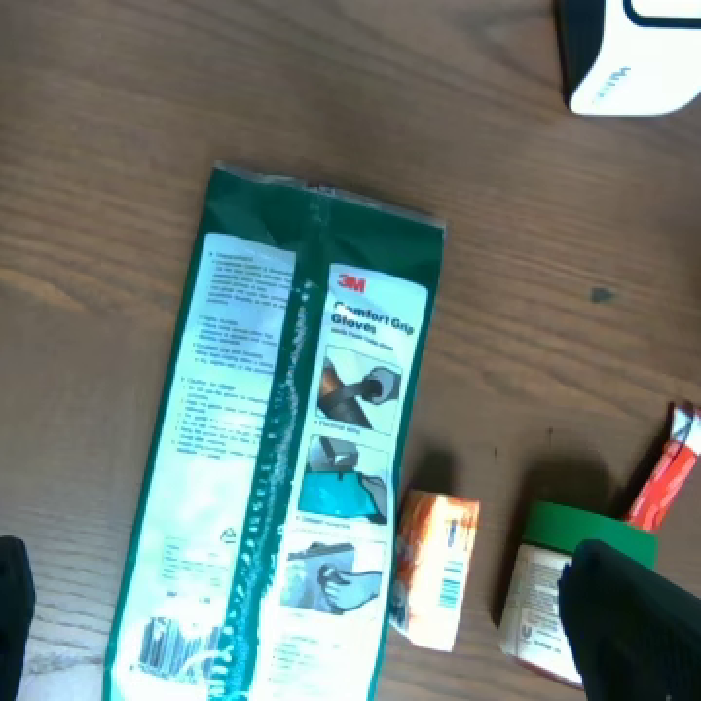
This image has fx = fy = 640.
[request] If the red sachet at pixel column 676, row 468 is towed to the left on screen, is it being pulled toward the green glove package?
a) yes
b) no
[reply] a
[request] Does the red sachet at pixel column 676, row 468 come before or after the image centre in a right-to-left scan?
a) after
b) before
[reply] b
